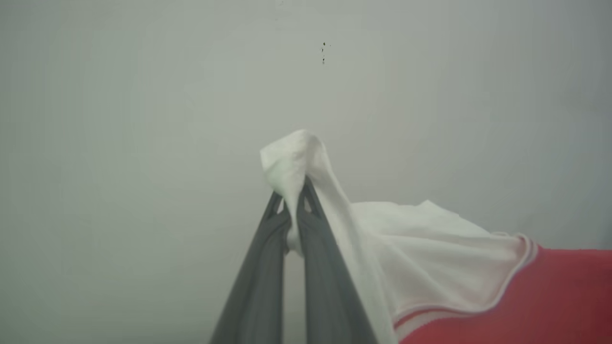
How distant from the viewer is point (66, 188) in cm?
41.1

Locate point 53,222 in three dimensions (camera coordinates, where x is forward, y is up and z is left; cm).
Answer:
(41.9, -11.0, 47.7)

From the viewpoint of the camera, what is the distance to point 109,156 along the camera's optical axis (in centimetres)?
41.6

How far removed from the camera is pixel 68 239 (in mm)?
432

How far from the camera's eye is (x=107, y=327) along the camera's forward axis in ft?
1.60

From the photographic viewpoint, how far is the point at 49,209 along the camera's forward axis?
0.41 meters

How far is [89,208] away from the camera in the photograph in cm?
42.7

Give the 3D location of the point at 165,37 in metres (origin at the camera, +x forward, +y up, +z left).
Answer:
(0.388, 0.216, 0.235)

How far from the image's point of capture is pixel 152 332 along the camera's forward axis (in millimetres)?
507

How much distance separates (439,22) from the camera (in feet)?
1.50

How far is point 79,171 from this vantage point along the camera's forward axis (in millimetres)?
410

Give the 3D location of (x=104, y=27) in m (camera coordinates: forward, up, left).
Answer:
(0.366, 0.227, 0.327)
